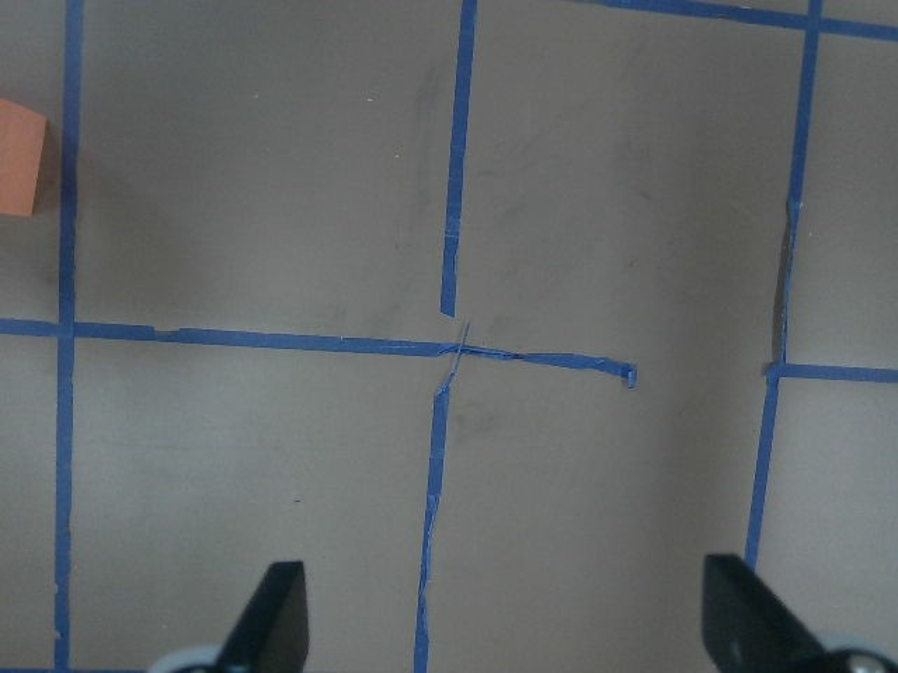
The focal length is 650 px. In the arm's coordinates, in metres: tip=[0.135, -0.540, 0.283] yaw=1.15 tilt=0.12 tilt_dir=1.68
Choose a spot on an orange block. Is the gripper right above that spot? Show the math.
Orange block: at (23, 126)
Where the gripper would land: (429, 406)
Gap right in the image ≈ -0.237 m
Gap up in the image ≈ 0.179 m
Image right, in the arm's axes = (cos(yaw), sin(yaw)) = (cos(1.15), sin(1.15)) = (0.408, 0.913)
Image up, in the arm's axes = (-sin(yaw), cos(yaw)) = (-0.913, 0.408)
Move = gap right × image right + gap up × image up = -0.237 × (0.408, 0.913) + 0.179 × (-0.913, 0.408) = (-0.260, -0.143) m
New position = tip + move = (0.135, -0.540) + (-0.260, -0.143) = (-0.125, -0.683) m
Length of the move = √((-0.260)² + (-0.143)²) = 0.297 m
Lined up (within 0.02 m)? 0.297 ≥ 0.02, so no
